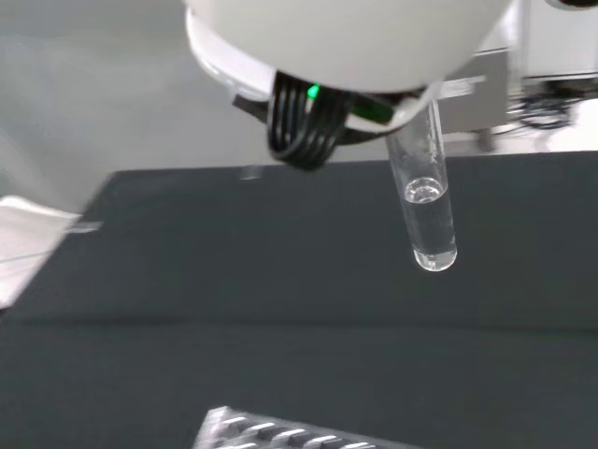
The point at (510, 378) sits 51.1 cm from the camera.
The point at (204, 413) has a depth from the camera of 52.3 cm.
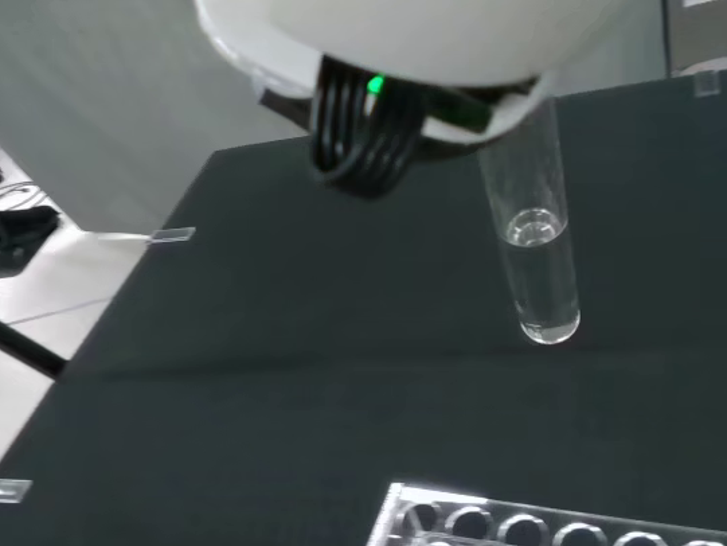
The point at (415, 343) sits 56.7 cm from the camera.
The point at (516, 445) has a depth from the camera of 47.6 cm.
